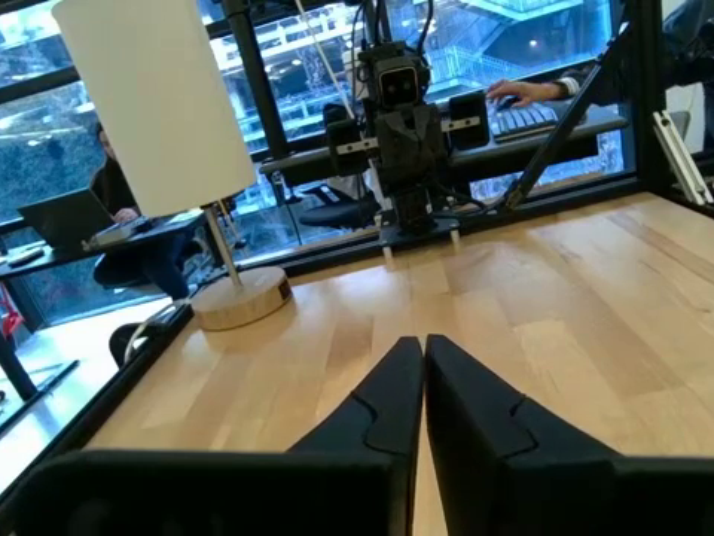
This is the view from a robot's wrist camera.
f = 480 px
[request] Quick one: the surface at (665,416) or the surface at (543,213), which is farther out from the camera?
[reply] The surface at (543,213) sits farther back.
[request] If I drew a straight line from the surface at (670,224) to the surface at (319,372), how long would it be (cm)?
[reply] They're about 46.4 cm apart.
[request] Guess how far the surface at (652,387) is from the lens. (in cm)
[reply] 33.0 cm, roughly.
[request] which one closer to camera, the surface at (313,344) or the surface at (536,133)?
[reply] Closer: the surface at (313,344)
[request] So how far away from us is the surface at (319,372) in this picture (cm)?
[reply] That's 48.4 cm.
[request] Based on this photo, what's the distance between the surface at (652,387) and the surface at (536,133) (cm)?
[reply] About 76.2 cm, straight-line.
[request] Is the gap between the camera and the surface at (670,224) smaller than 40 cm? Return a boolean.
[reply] False
